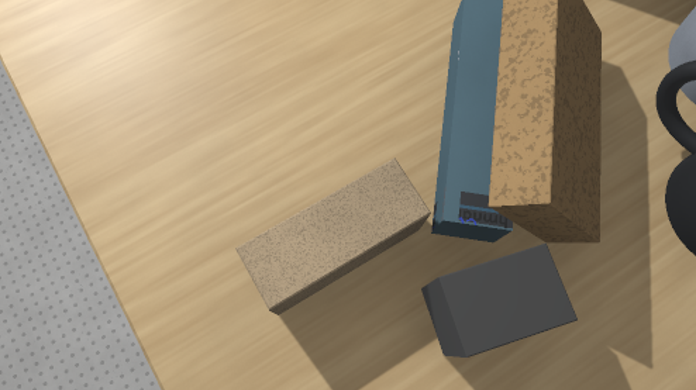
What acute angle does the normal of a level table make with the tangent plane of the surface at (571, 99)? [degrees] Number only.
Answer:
41
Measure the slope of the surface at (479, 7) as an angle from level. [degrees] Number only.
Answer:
0
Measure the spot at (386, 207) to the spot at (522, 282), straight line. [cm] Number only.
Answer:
7.0
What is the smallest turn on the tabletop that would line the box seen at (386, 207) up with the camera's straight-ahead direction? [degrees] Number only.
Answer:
54
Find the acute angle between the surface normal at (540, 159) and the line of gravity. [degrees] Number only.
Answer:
41
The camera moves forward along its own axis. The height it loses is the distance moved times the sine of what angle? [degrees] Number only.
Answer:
75
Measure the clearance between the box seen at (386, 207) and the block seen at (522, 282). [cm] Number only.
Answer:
2.7
